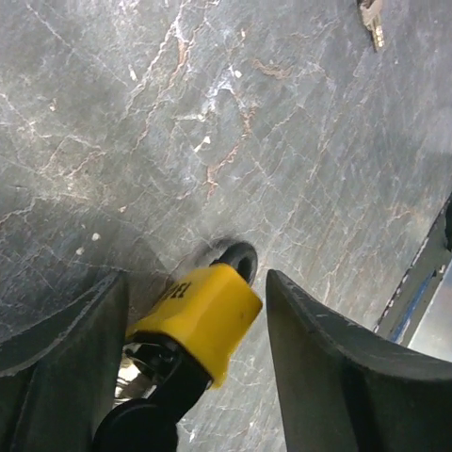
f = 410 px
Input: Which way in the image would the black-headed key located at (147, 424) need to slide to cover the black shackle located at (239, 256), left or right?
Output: right
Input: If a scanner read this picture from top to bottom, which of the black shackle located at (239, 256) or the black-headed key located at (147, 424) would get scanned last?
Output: the black-headed key
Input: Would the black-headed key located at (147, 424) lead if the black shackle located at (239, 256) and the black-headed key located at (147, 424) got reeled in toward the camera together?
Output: yes
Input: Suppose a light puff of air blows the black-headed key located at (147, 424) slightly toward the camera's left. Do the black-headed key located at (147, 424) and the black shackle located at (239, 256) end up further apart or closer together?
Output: further apart
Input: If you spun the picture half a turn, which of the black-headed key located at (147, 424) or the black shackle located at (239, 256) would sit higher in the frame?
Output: the black-headed key
